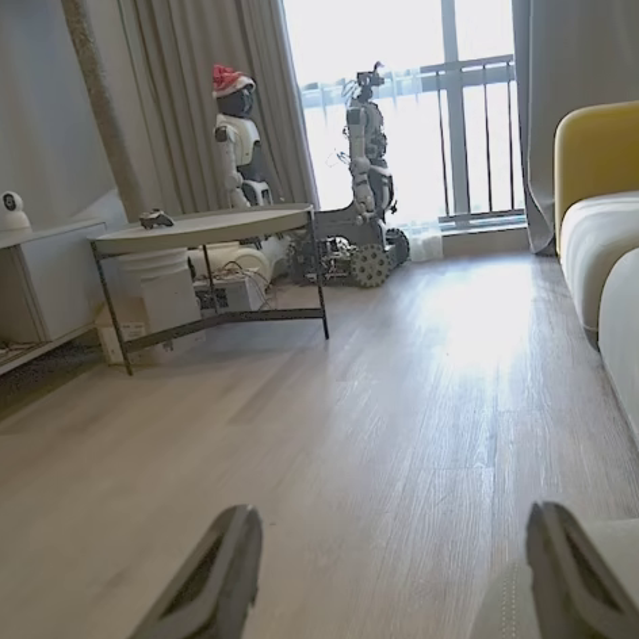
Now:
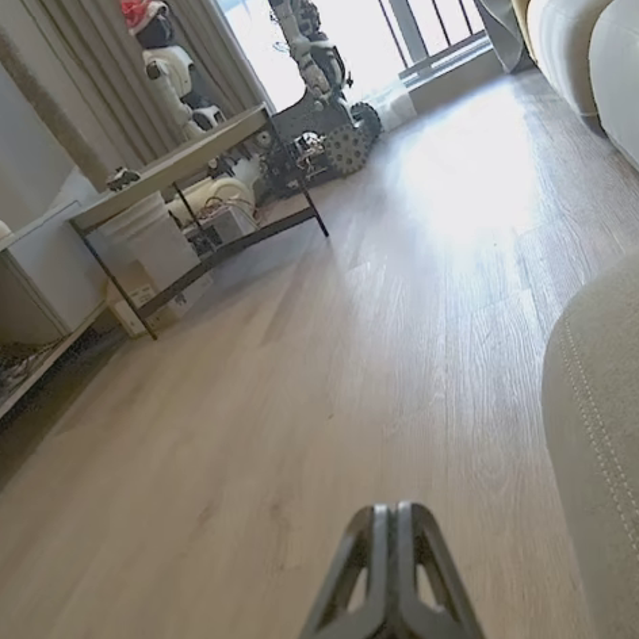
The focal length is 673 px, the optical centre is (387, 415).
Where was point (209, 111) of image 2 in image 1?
[258, 186]
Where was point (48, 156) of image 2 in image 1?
[93, 172]
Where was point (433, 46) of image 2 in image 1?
[476, 206]
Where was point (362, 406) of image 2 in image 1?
[300, 527]
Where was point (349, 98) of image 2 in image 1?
[388, 222]
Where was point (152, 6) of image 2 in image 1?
[241, 79]
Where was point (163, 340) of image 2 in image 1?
[136, 378]
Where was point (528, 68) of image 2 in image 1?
[551, 256]
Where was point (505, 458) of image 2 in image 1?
[419, 637]
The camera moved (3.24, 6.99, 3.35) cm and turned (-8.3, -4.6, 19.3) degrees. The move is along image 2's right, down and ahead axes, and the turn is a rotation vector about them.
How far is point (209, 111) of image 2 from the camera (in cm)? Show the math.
Same point in image 1: (258, 186)
Lens distortion: small
Corrected for the turn = (258, 186) rotated by (8.3, 4.6, -19.3) degrees = (219, 128)
Parallax in y = 128 - 111 = 17 px
Pixels from centre = 128 - 415 = -287 px
Depth = (focal length * move down - pixels from centre * move ahead) / parallax = (673 * 6.99 - (-287) * 3.35) / 17 = (4704.27 - (-961.45)) / 17 = 5665.72 / 17 = 333.3 cm
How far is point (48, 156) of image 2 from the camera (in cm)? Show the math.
Same point in image 1: (93, 172)
Lens distortion: small
Corrected for the turn = (93, 172) rotated by (8.3, 4.6, -19.3) degrees = (61, 175)
Parallax in y = 175 - 156 = 19 px
Pixels from centre = 175 - 415 = -240 px
Depth = (focal length * move down - pixels from centre * move ahead) / parallax = (673 * 6.99 - (-240) * 3.35) / 19 = (4704.27 - (-804)) / 19 = 5508.27 / 19 = 289.9 cm
